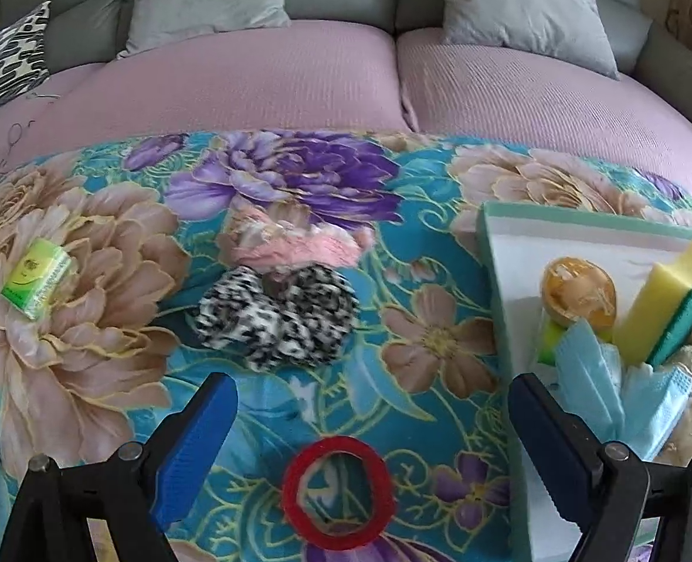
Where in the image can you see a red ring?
[336,487]

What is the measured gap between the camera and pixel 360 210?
27.1cm

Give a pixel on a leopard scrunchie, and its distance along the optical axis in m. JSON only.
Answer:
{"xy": [278, 315], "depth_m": 0.178}

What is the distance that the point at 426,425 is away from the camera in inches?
7.02

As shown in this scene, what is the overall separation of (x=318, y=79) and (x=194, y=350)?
0.393 m

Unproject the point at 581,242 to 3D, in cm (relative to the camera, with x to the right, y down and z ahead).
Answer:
(18.8, -3.1, 24.4)

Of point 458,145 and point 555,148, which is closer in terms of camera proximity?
point 458,145

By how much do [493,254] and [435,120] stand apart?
0.282 m

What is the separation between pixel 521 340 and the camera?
7.95 inches

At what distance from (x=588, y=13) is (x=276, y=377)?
91.3cm

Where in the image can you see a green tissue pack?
(37, 276)

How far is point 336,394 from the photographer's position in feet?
0.622

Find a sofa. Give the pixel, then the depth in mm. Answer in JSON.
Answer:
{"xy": [314, 69], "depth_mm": 450}

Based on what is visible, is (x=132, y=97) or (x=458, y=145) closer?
(x=458, y=145)

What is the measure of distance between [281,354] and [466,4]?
72.3cm

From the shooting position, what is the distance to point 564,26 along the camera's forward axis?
49.7cm

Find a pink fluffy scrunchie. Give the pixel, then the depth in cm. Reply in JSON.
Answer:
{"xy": [300, 241], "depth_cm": 19.2}

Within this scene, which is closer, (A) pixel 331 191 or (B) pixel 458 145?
(A) pixel 331 191

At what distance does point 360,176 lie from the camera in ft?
0.967

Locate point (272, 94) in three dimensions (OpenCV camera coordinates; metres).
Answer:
(-0.096, -0.235, 0.405)

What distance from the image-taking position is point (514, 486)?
144 mm

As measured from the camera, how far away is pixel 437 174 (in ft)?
0.971
